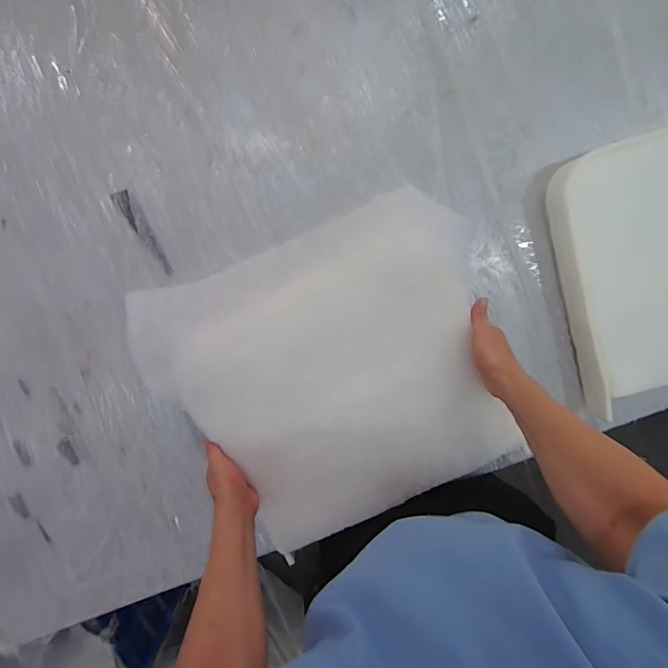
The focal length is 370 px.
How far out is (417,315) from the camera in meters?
0.57

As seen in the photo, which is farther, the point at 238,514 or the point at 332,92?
the point at 332,92

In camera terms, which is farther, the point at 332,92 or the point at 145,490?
the point at 145,490

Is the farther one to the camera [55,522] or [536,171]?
[55,522]

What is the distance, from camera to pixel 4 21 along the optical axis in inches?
22.98

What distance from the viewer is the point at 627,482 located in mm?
366

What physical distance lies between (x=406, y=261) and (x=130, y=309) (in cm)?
44.6

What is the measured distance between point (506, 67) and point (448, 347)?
47.1 centimetres

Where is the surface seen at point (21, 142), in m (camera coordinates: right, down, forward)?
(-0.512, -0.315, 0.611)

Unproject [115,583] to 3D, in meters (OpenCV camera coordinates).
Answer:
(-0.414, 0.474, 0.722)

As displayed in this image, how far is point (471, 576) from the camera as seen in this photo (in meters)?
0.31

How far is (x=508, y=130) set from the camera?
2.011 ft

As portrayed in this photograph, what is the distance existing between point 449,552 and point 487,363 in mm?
266

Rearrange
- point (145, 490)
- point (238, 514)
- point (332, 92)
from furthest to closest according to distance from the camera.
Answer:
point (145, 490) > point (332, 92) > point (238, 514)

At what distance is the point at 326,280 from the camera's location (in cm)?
58.3

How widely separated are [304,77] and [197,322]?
1.396 ft

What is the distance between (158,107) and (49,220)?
0.865 ft

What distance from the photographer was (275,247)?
629 millimetres

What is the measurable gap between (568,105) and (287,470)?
2.453ft

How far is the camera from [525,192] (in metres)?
0.63

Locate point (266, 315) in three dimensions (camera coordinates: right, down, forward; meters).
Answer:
(-0.104, -0.030, 0.578)

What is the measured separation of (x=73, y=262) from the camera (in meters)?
0.64

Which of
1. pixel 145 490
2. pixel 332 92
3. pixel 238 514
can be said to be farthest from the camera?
pixel 145 490
